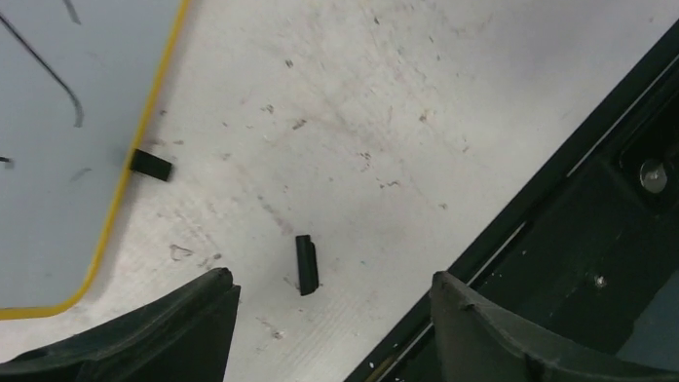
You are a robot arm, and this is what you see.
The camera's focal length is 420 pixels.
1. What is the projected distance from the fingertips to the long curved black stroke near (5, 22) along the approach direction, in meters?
About 0.093 meters.
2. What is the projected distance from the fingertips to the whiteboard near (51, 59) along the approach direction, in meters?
About 0.102 meters.
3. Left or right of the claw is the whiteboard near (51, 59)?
Left.
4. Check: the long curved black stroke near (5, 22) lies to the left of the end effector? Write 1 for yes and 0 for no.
1
